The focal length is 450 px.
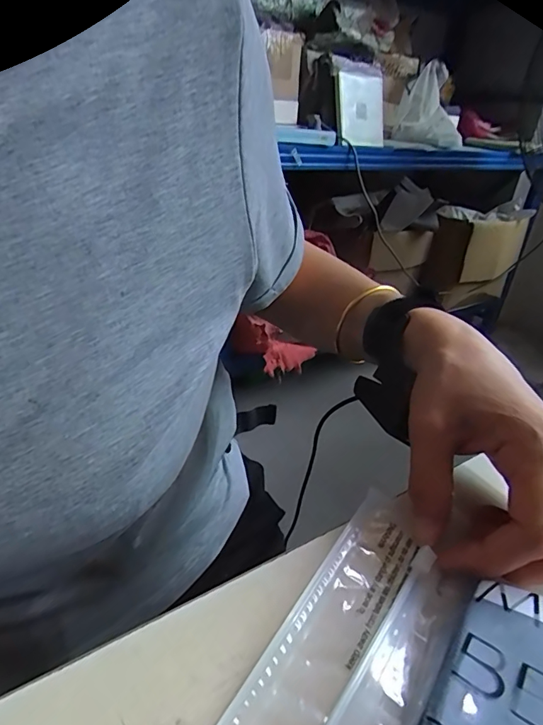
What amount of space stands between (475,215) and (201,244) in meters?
1.611

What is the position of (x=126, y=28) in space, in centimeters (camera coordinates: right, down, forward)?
(-4.9, -11.2, 15.1)

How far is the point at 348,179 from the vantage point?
1361mm

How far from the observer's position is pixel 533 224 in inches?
60.78

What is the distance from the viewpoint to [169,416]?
20.3cm

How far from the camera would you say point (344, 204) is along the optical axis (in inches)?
55.00

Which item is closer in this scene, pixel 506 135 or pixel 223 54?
pixel 223 54

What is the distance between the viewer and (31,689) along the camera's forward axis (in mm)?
155

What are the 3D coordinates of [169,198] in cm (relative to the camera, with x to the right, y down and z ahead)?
(-4.1, -6.6, 18.1)

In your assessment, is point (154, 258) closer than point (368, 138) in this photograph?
Yes

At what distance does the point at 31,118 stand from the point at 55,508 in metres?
0.146

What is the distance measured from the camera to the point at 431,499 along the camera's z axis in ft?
0.705

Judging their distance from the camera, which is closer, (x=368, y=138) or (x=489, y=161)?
(x=368, y=138)

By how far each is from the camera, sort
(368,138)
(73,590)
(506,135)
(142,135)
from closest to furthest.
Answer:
(142,135), (73,590), (368,138), (506,135)

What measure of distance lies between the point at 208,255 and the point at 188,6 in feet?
0.296

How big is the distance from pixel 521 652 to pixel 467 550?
0.046m

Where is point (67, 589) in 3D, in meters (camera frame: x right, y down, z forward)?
(-0.123, 0.138, 0.272)

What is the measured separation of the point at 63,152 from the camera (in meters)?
0.150

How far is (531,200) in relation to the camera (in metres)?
1.512

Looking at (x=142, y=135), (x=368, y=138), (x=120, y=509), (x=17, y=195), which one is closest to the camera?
(x=17, y=195)

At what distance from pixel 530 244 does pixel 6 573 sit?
5.728 feet

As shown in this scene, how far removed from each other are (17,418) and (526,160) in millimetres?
1728

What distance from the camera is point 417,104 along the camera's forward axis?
138.0 cm
